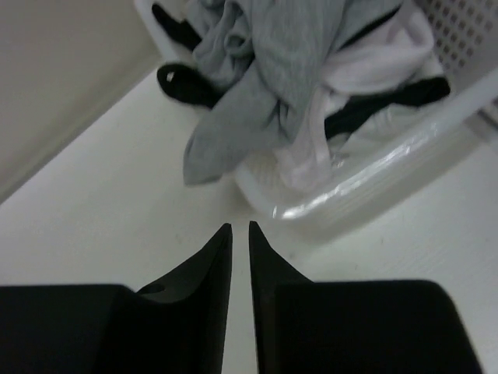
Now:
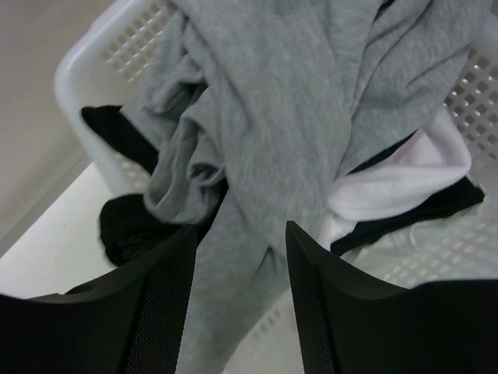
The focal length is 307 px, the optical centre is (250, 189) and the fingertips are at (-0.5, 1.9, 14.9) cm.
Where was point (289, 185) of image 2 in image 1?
[294, 41]
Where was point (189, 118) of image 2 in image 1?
[232, 1]
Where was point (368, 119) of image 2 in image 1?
[357, 5]
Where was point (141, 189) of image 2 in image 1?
[188, 65]
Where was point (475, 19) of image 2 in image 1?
out of view
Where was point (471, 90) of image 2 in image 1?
out of view
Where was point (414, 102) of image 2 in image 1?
out of view
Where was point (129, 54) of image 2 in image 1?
out of view
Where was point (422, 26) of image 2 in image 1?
out of view
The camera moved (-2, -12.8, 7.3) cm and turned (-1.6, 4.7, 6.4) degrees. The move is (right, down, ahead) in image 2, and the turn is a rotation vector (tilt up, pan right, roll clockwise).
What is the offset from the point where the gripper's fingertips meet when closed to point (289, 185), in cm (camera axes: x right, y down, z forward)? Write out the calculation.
Match in image 1: (294, 41)
Lens distortion: small
With the camera's turn undone = (294, 41) rotated by (1.6, -4.7, -6.4) degrees = (252, 29)
Disparity in y = 29 − 185 = -156 px
Pixels from centre = 29 − 189 = -160 px
Depth = (focal length × move down − pixels from centre × move ahead) ÷ disparity = (307 × (-12.8) − (-160) × 7.3) ÷ (-156) = (-3929.6 − (-1168)) ÷ (-156) = -2761.6 ÷ (-156) = 17.7 cm
Right of the camera = (x − centre x) × depth ÷ focal length = (289 − 250) × 17.7 ÷ 307 = 2.2 cm
Down from the camera = (y − centre y) × depth ÷ focal length = (185 − 189) × 17.7 ÷ 307 = -0.2 cm
Offset = (right, down, depth) − fingertips = (2.2, -0.2, 17.7) − (-0.5, 1.9, 14.9) = (2.7, -2.1, 2.8) cm
Between the fingers? no
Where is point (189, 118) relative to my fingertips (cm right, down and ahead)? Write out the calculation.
Match in image 1: (232, 1)
Lens distortion: small
With the camera's turn undone = (232, 1) rotated by (1.6, -4.7, -6.4) degrees = (184, -8)
Disparity in y = -8 − 118 = -126 px
Pixels from centre = -8 − 189 = -197 px
Depth = (focal length × move down − pixels from centre × move ahead) ÷ disparity = (307 × (-12.8) − (-197) × 7.3) ÷ (-126) = (-3929.6 − (-1438.1)) ÷ (-126) = -2491.5 ÷ (-126) = 19.8 cm
Right of the camera = (x − centre x) × depth ÷ focal length = (189 − 250) × 19.8 ÷ 307 = -3.9 cm
Down from the camera = (y − centre y) × depth ÷ focal length = (118 − 189) × 19.8 ÷ 307 = -4.6 cm
Offset = (right, down, depth) − fingertips = (-3.9, -4.6, 19.8) − (-0.5, 1.9, 14.9) = (-3.4, -6.5, 4.9) cm
Between the fingers? no
